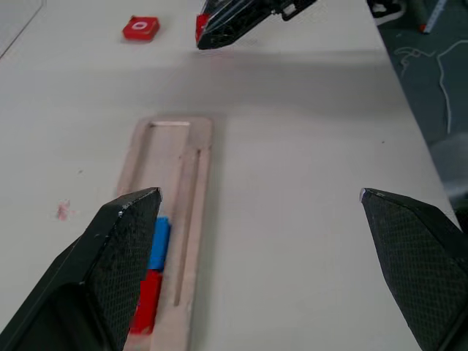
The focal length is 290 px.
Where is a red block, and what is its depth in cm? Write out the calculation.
Position in the image: (142, 28)
Edge pixels: (124, 27), (158, 29)
Apparent span = √((158 - 124)² + (29 - 27)²) = 34 px
Physical span ≈ 3.5 cm
Distance = focal length × physical span / apparent span = 290 × 3.5 / 34 = 29.9 cm
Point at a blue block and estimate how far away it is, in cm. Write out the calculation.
Position in the image: (161, 226)
Edge pixels: (155, 269), (164, 216)
Apparent span = √((164 - 155)² + (269 - 216)²) = 54 px
Physical span ≈ 3.1 cm
Distance = focal length × physical span / apparent span = 290 × 3.1 / 54 = 16.6 cm
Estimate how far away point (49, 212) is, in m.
0.191
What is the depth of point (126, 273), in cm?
7.3
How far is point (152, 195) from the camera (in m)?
0.094
